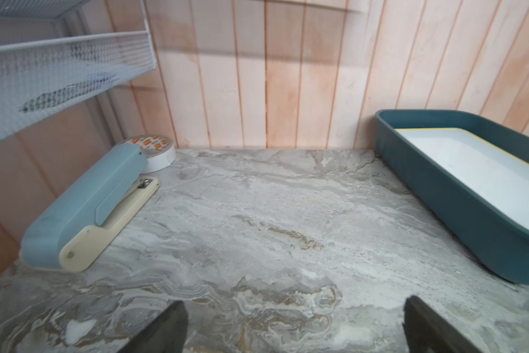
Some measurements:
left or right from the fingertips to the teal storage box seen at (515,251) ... right
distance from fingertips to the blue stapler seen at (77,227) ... 24 cm
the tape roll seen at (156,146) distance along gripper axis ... 30 cm
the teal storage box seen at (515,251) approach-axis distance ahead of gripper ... 10 cm
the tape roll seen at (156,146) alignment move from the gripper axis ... left 24 cm, down 3 cm
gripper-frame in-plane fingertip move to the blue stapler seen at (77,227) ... left 21 cm, down 4 cm
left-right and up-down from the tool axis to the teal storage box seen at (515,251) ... right 21 cm, down 6 cm
